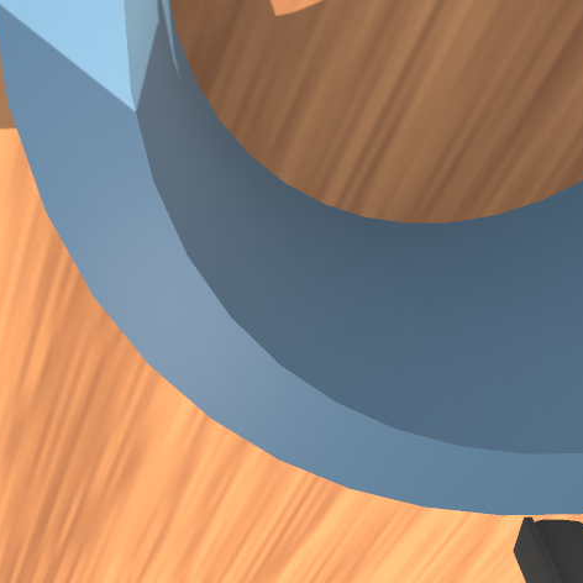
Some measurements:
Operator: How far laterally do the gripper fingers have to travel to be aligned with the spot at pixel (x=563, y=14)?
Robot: 43 millimeters to the right
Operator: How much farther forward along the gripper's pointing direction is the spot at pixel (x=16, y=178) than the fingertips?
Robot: About 35 millimeters
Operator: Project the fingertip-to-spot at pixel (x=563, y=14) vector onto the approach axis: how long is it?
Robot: About 36 millimeters
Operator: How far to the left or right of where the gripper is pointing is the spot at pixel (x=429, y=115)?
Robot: 28 millimeters to the right
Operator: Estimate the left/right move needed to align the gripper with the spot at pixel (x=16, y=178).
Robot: 30 millimeters to the left
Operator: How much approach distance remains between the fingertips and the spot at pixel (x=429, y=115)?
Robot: About 36 millimeters
